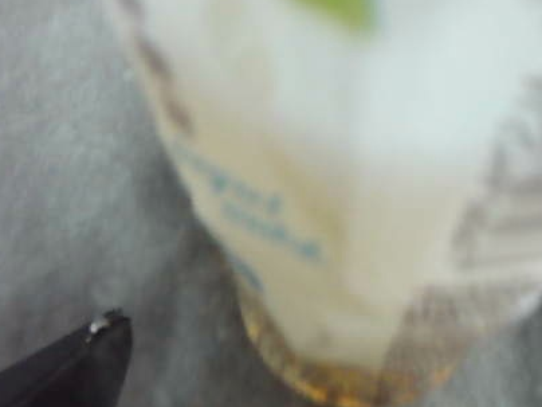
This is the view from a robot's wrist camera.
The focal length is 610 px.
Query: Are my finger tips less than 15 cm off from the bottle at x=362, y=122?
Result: yes
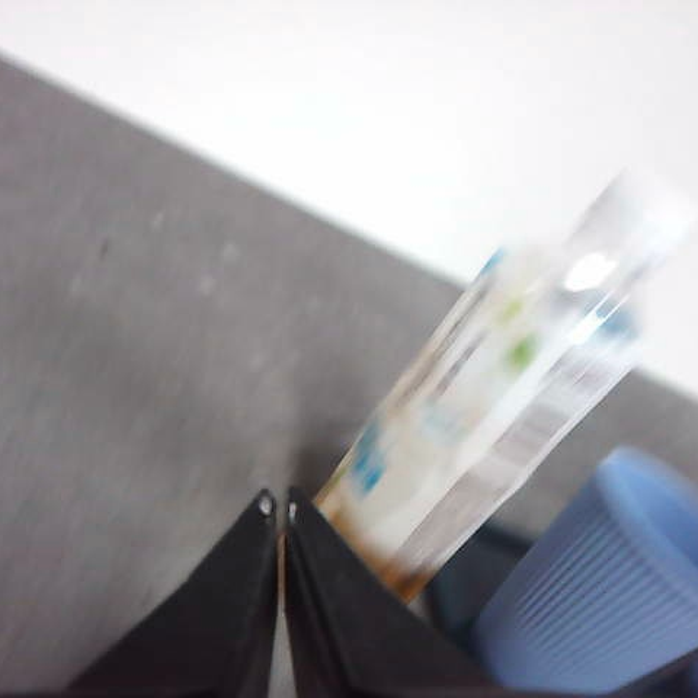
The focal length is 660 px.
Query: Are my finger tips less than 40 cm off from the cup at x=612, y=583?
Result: yes
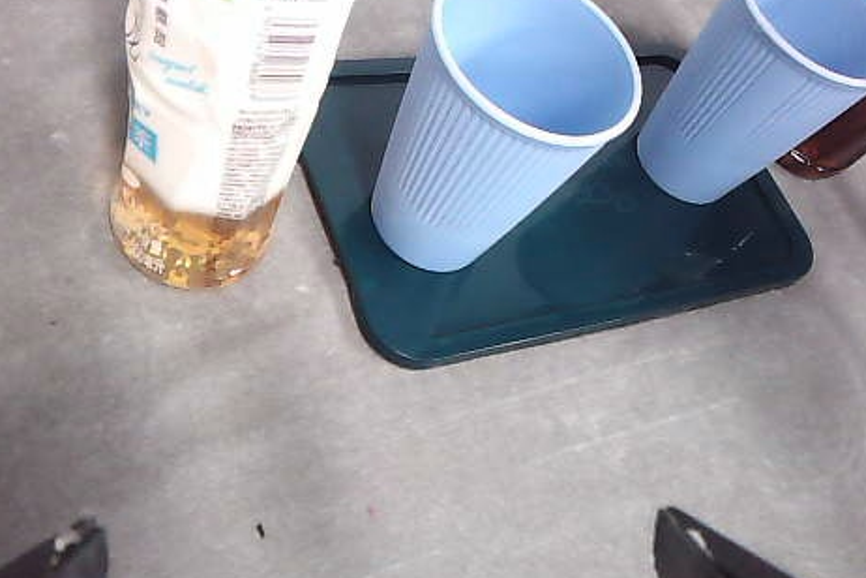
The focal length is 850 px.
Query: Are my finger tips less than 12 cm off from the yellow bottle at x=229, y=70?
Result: no
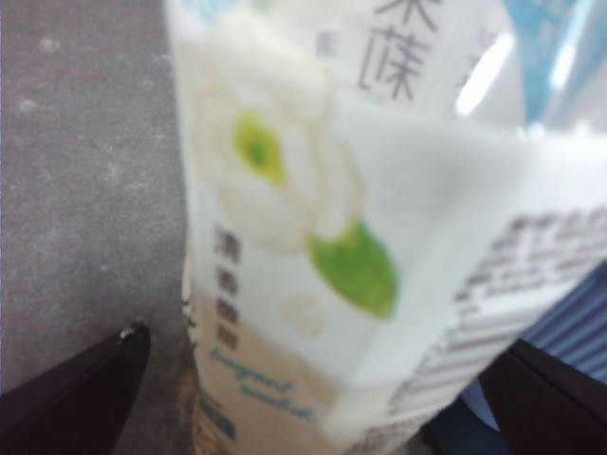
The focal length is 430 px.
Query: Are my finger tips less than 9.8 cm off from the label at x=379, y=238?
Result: yes
